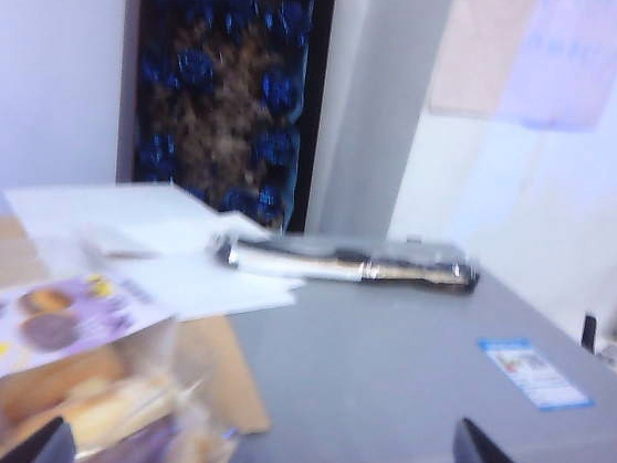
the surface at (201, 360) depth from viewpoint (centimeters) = 26.7
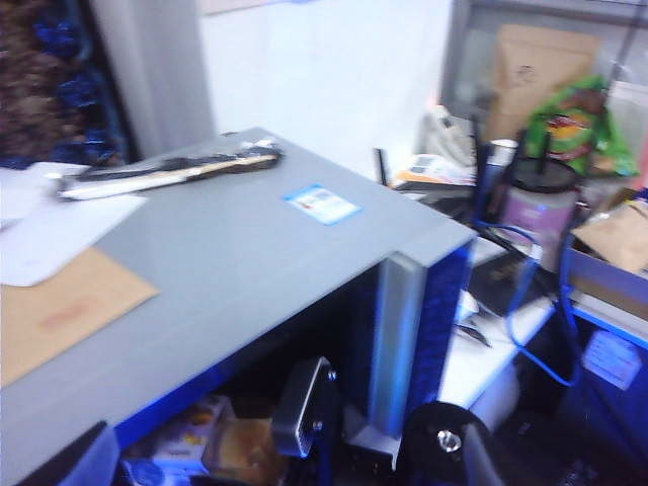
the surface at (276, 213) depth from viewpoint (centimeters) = 41.0
